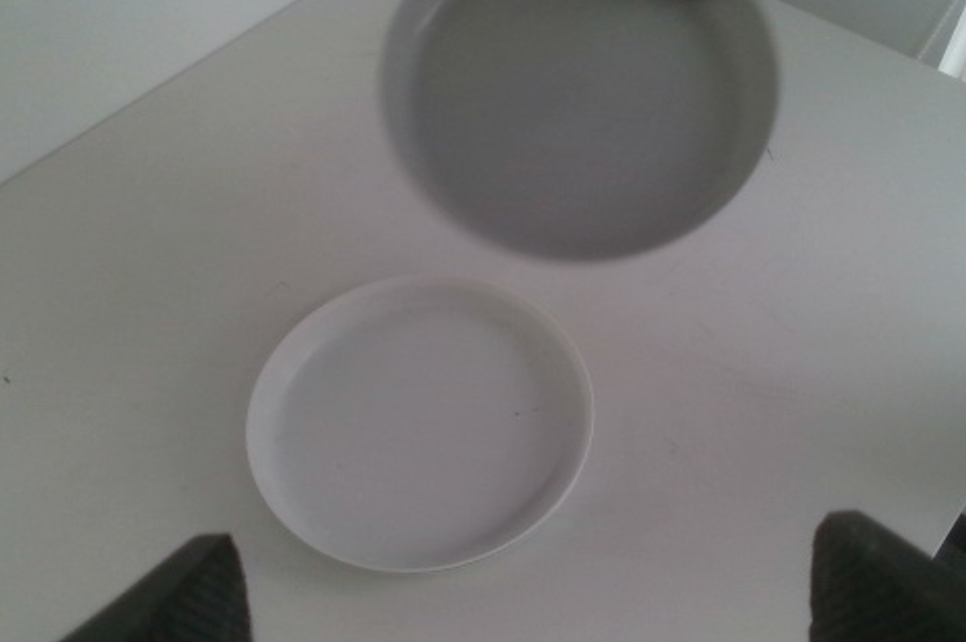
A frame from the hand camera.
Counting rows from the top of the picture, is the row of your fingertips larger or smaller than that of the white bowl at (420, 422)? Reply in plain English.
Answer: The row number is larger for the fingertips.
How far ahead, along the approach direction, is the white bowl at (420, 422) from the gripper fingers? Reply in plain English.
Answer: Something like 372 millimeters.
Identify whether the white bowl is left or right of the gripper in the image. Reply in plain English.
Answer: Should be left.
